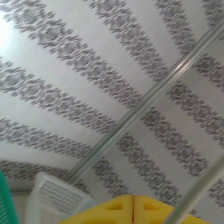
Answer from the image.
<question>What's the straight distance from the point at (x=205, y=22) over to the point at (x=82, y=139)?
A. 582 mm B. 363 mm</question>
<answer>A.</answer>
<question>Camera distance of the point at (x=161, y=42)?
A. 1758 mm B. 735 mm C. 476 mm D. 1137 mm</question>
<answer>B.</answer>
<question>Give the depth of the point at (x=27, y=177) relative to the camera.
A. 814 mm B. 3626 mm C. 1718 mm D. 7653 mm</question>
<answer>A.</answer>
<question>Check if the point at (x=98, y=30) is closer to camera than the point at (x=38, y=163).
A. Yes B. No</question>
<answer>A.</answer>
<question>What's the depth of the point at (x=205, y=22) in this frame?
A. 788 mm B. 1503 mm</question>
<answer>A.</answer>
